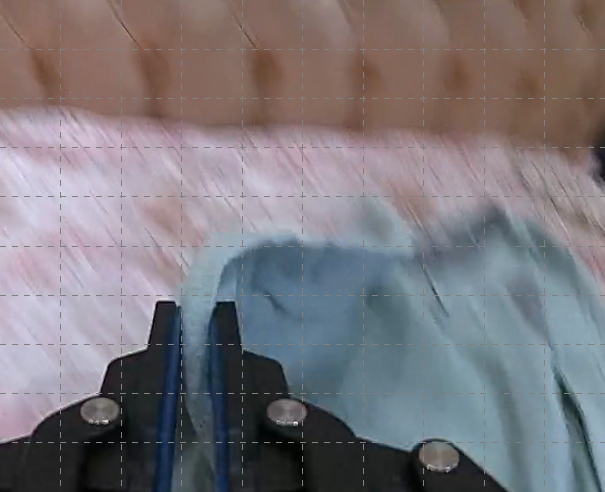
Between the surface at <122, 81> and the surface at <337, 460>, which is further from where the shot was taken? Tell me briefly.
The surface at <122, 81>, by depth.
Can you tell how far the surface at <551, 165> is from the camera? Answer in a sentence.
It's roughly 67.3 centimetres from the lens.
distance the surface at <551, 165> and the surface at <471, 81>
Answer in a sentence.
I get 17.9 centimetres.
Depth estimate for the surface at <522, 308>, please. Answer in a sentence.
It's about 41.4 centimetres away.
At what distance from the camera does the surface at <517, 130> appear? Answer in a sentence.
That's 70.7 centimetres.
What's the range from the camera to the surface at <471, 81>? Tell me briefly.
Approximately 64.0 centimetres.
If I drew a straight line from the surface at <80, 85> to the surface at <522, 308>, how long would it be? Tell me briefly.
Somewhere around 57.6 centimetres.
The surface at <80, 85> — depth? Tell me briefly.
56.8 centimetres from the camera.
